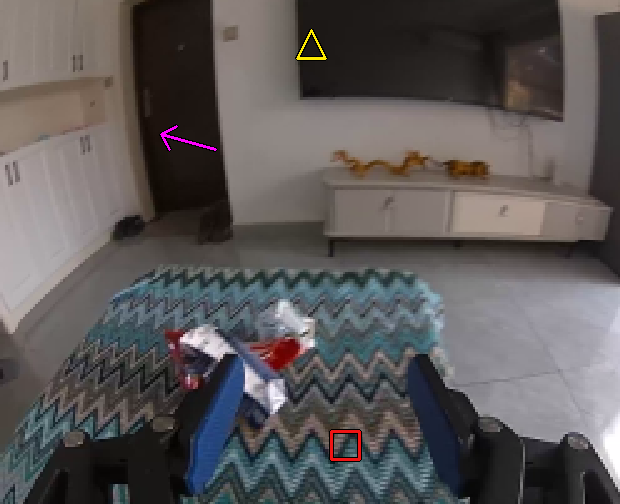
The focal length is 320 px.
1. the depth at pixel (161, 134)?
2.39 m.
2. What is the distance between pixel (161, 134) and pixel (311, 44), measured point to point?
1.59 m.
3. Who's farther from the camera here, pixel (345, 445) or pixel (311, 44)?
Pixel (311, 44).
